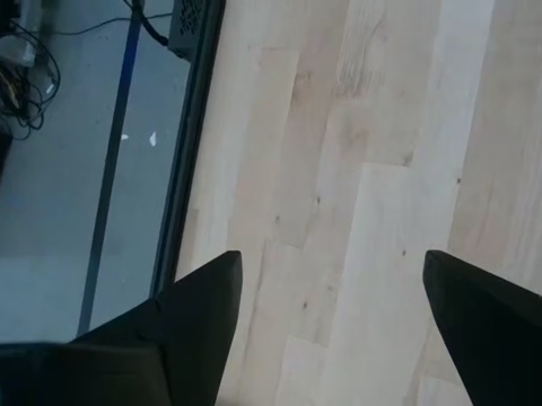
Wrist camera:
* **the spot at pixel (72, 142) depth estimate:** 1867 millimeters
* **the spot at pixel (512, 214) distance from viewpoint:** 304 millimeters
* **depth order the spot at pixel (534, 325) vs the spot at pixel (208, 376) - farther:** The spot at pixel (208, 376)
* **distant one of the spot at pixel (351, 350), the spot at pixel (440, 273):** The spot at pixel (351, 350)
